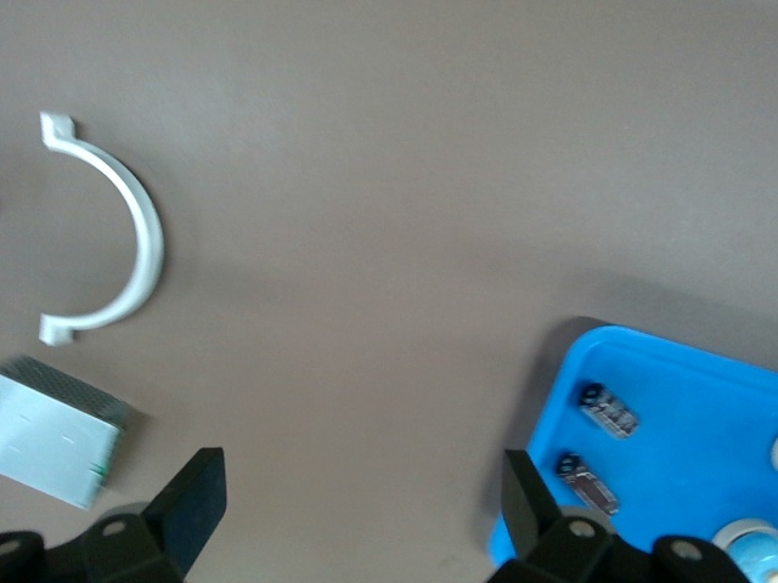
Query: The white box near (55, 432), left or right of the fingertips, and how much?
Result: 0.296 m left.
Query: Estimate how far the tray near (680, 389) sits to the left or right of the gripper tips.
Result: 0.274 m right.
Query: Forward distance along the gripper's pointing direction, fingertips to the tray near (680, 389)?
Result: 0.263 m.
